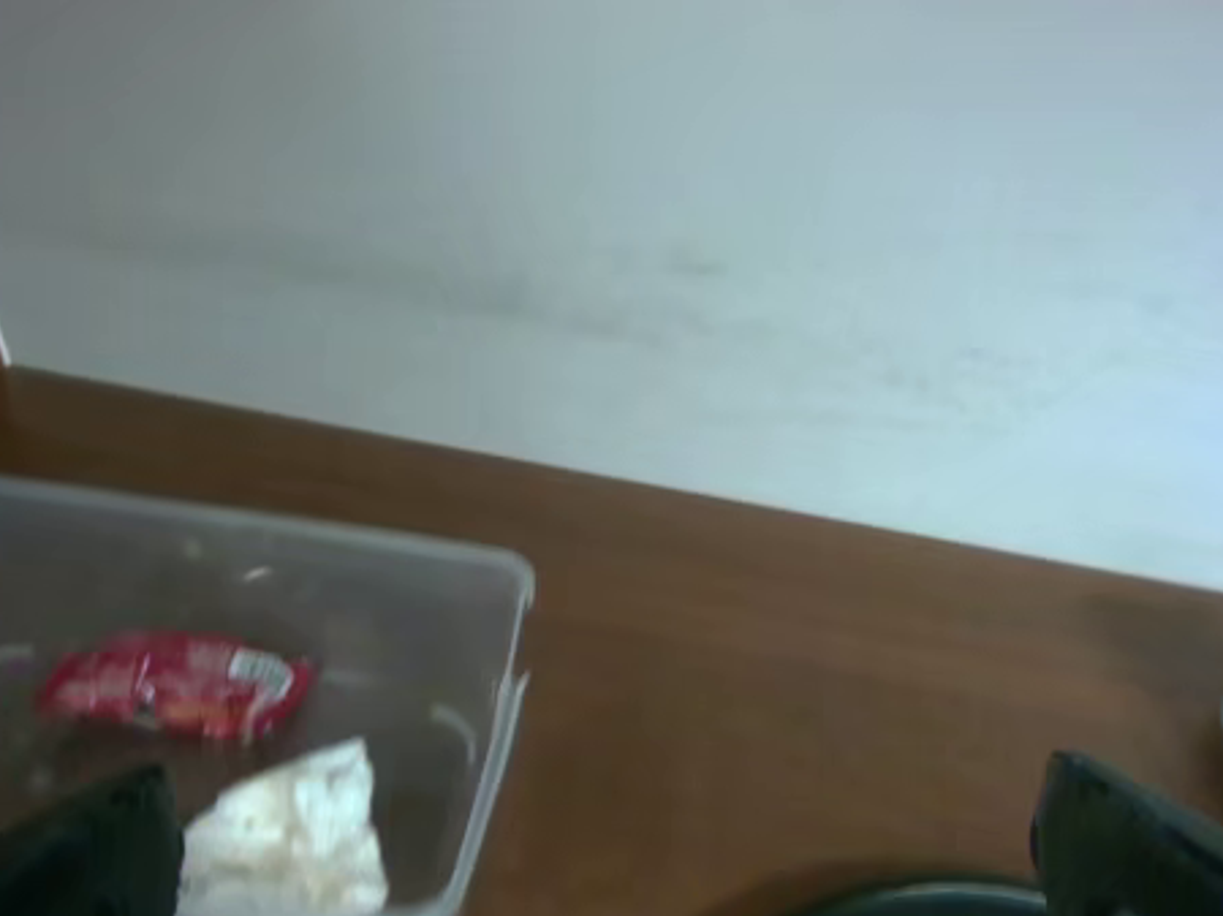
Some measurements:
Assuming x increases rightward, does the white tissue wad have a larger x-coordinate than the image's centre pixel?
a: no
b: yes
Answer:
a: no
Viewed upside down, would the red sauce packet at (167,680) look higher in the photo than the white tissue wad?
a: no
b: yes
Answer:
a: no
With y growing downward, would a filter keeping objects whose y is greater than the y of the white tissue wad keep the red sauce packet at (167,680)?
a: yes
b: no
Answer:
b: no
